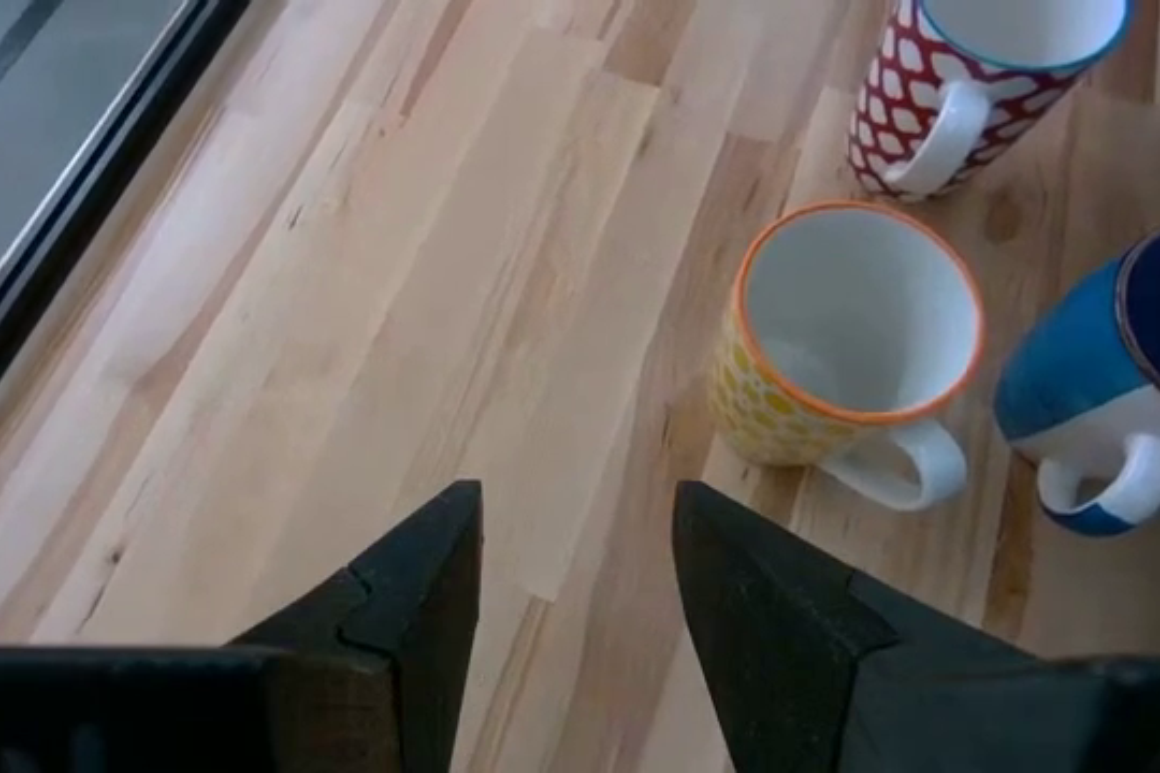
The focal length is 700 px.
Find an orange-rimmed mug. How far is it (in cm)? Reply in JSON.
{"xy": [851, 336], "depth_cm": 30.8}
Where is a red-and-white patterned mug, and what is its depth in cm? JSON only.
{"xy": [980, 61], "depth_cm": 27.2}
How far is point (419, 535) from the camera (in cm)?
8.3
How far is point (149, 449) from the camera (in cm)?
35.1
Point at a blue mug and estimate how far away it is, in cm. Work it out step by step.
Position in the image: (1100, 409)
Edge pixels: (1100, 271), (1100, 535)
Size in the image = 535 - 271 = 264 px
Physical size ≈ 10.0 cm
Distance = focal length × physical size / size in the image = 700 × 10.0 / 264 = 26.5 cm
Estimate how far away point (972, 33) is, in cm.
30.2
